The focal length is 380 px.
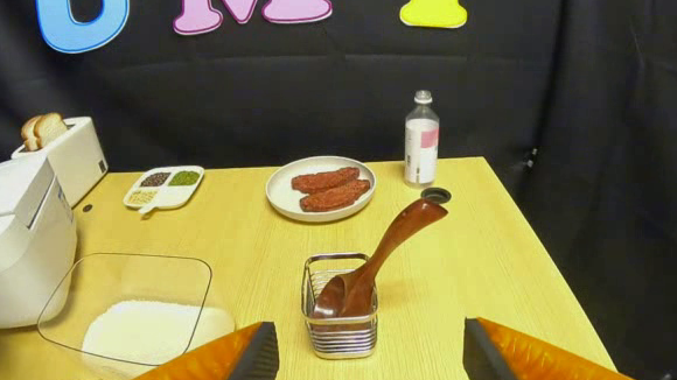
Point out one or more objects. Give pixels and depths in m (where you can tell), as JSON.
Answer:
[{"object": "wooden spoon", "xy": [388, 243], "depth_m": 0.352}, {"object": "clear glass dish", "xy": [142, 325]}, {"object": "small bottle", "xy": [420, 138], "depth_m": 0.629}, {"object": "wire chopstick holder", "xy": [341, 336]}, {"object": "cooker", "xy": [8, 248]}]

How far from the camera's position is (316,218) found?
2.010 ft

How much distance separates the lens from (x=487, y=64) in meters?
0.798

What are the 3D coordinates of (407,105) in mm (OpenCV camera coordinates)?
(162, -224, 852)

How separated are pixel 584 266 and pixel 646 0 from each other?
2.397 ft

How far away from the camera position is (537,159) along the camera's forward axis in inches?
36.58

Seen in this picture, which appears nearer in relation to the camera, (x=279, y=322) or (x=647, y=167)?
(x=279, y=322)

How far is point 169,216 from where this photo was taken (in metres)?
0.661

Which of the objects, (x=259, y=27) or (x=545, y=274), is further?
(x=259, y=27)

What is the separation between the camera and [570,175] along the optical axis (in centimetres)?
81.3

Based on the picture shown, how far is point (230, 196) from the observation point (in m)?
0.710

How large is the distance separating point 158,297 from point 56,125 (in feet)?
1.800

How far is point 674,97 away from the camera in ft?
1.580

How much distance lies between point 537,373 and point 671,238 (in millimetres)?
748

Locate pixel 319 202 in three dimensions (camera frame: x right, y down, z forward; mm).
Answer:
(-33, 24, 649)

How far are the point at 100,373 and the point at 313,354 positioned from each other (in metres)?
0.244

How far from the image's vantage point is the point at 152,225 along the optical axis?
63.9 centimetres

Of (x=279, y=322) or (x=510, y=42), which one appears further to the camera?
(x=510, y=42)
